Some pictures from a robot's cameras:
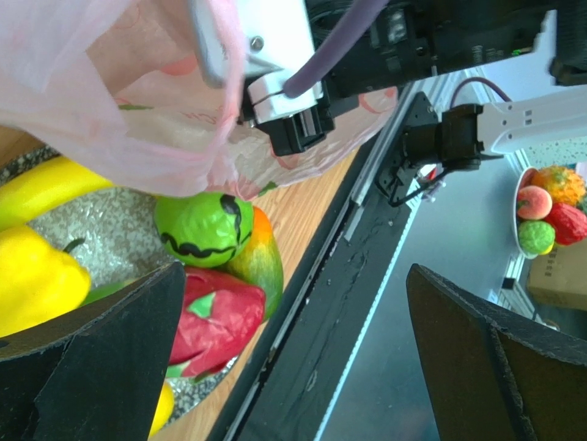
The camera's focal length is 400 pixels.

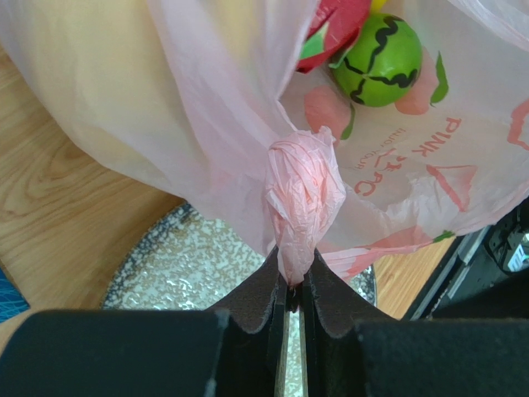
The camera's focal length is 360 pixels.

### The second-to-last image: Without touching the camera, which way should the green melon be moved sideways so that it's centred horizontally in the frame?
right

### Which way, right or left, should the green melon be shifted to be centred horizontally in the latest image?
left

